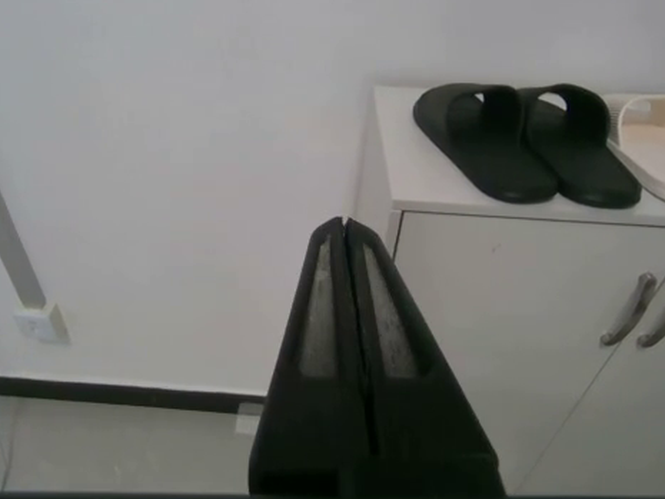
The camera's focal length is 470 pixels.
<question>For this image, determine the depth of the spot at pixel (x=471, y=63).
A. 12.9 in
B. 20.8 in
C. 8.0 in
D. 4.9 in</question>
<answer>B</answer>
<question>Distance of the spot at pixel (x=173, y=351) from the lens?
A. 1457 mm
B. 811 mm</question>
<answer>B</answer>
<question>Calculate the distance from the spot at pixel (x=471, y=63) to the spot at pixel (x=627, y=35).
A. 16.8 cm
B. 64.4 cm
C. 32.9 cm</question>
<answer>A</answer>
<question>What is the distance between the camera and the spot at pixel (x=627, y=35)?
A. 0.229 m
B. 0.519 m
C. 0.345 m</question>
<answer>B</answer>
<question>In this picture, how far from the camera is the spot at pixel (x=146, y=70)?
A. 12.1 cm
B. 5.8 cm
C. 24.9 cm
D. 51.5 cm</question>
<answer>D</answer>
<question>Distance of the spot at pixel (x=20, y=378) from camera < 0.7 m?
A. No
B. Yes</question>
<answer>A</answer>
